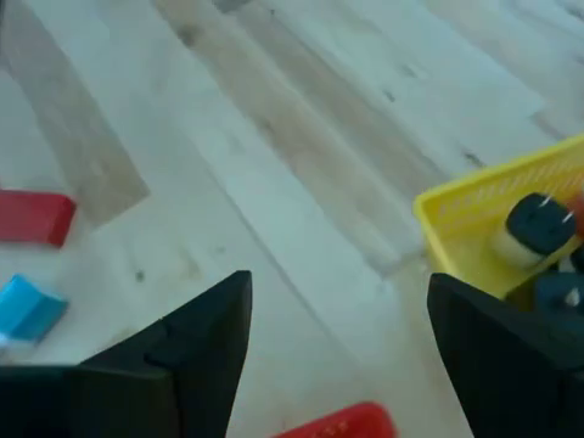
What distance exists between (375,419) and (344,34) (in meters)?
0.281

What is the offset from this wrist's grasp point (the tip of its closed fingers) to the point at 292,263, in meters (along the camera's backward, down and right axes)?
(-0.141, 0.009, -0.014)

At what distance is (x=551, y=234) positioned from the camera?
0.649 feet

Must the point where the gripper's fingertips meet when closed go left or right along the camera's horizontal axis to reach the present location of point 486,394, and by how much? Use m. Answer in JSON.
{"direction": "right", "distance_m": 0.025}

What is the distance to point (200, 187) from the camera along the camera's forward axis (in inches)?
11.02

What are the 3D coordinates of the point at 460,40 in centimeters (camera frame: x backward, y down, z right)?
(-30.3, -13.9, 13.1)

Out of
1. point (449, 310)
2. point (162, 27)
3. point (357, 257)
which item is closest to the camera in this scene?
point (449, 310)

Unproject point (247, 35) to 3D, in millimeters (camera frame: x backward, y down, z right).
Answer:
(-333, -153, -37)

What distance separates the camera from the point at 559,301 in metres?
0.180

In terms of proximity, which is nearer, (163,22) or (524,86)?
(524,86)

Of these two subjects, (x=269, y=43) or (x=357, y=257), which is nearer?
(x=357, y=257)

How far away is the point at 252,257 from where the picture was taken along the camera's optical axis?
0.835 feet

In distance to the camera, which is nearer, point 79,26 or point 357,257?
point 357,257

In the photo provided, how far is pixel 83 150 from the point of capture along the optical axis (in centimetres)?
30.6

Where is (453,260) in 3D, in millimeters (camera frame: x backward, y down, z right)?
(-235, 25, 97)

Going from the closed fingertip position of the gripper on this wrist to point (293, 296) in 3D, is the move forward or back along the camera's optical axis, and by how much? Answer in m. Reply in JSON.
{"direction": "forward", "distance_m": 0.132}

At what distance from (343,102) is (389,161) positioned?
0.196 ft

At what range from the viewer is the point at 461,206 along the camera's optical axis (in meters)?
0.210

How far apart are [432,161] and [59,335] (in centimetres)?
26.6

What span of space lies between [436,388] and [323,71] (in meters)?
0.235

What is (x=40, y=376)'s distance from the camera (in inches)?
1.42

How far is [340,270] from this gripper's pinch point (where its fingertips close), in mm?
136

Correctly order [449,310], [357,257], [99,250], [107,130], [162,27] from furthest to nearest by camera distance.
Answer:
[162,27], [107,130], [99,250], [357,257], [449,310]

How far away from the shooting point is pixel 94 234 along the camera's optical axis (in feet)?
0.905

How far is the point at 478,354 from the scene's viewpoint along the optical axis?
80mm

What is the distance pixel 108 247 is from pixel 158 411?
0.788ft

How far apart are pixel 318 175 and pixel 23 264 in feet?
0.687
